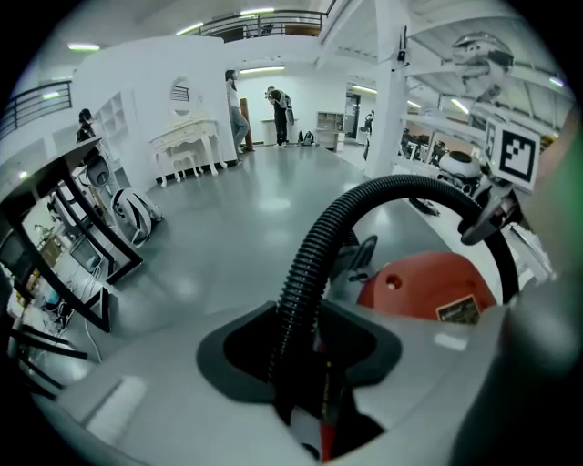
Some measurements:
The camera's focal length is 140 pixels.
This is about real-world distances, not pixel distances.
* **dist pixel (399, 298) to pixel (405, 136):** 5717 mm.
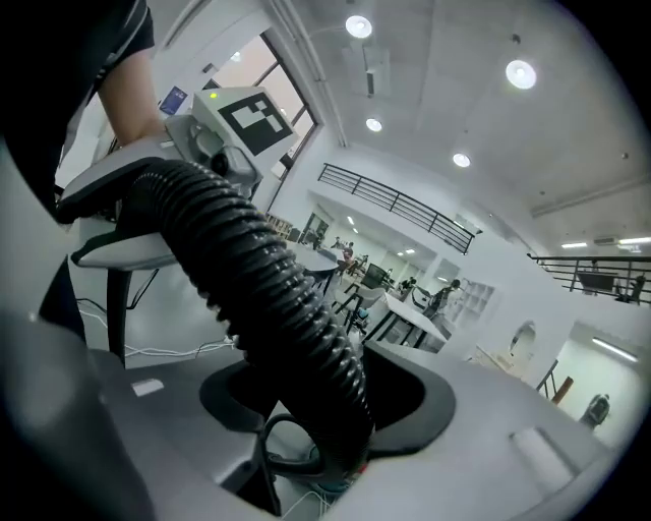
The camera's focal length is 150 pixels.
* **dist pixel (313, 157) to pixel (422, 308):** 5930 mm.
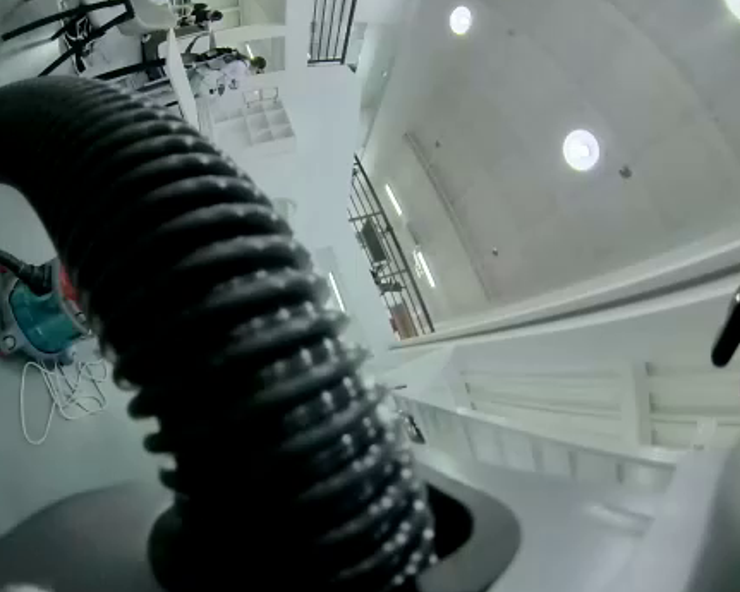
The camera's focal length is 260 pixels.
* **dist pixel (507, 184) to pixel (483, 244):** 1614 mm.
